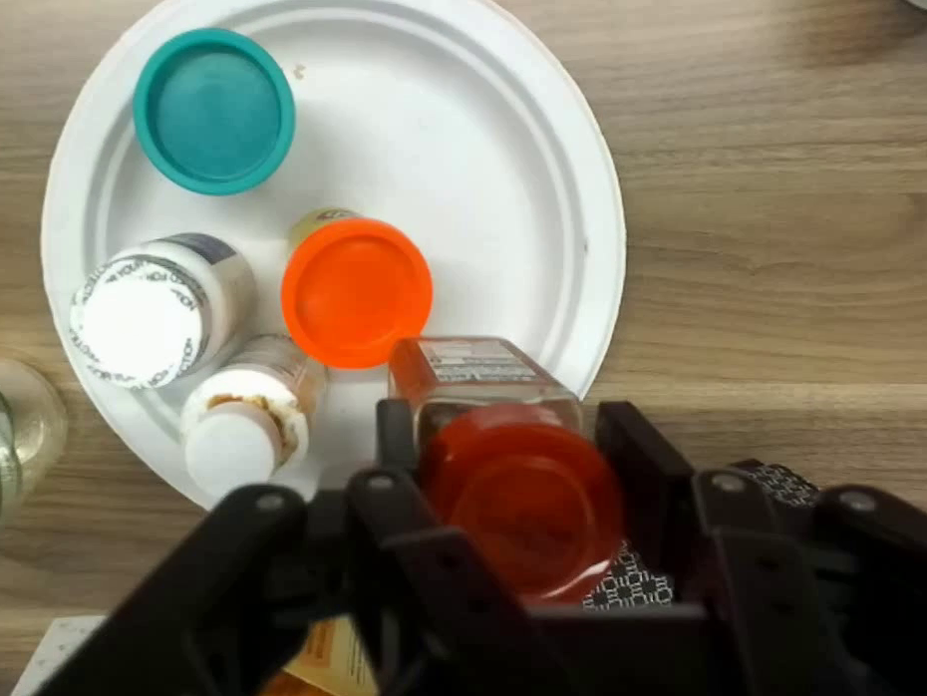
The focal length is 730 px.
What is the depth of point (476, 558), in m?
0.097
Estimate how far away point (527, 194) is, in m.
0.284
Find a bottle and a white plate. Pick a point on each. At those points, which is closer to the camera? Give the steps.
Bottle: pixel (249, 409), depth ~ 21.7 cm
White plate: pixel (449, 143), depth ~ 28.3 cm
Compare the depths: 21.7 < 28.3
Closer: bottle
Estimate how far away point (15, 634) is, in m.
0.336
